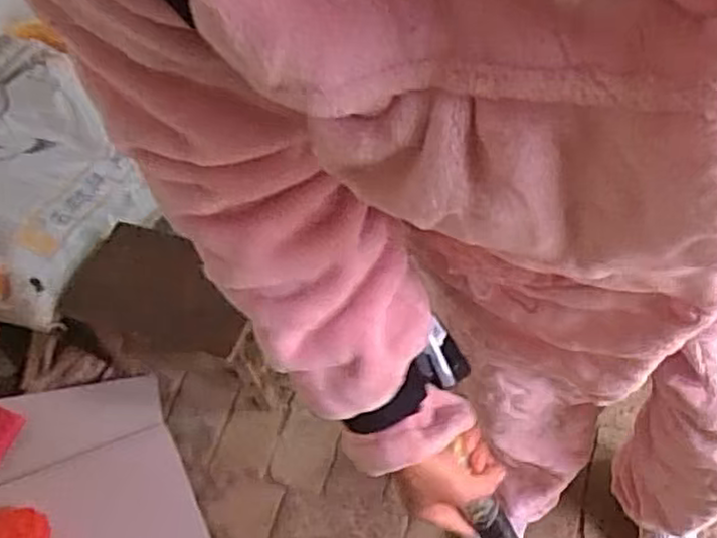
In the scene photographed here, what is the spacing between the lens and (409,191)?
24.6 cm

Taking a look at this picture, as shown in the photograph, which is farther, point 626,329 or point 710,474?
point 710,474

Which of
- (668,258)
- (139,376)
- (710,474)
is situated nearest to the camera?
(668,258)

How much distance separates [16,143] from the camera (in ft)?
4.519

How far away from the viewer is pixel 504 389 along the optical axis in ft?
2.253

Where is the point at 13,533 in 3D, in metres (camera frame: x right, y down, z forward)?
(-0.543, 0.424, 1.097)

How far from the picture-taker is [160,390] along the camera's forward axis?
4.443 feet

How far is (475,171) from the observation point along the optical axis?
22.8 centimetres

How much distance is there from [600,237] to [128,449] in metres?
1.251

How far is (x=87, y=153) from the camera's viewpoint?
1420 mm

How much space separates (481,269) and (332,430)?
3.021 ft

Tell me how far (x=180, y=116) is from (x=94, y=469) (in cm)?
111.8

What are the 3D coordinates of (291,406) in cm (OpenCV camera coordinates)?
(-12.7, 27.0, 131.8)

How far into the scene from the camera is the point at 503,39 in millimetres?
194

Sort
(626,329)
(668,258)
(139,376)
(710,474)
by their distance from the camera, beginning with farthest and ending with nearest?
(139,376)
(710,474)
(626,329)
(668,258)

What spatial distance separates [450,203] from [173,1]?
10.5cm

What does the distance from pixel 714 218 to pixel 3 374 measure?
1439 millimetres

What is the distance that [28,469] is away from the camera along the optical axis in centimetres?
122.7

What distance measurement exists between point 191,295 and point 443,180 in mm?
1016

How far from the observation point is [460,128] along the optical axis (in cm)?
21.7

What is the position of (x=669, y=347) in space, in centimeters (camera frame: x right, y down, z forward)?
(18.6, 4.7, 39.2)

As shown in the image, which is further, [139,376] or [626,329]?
[139,376]
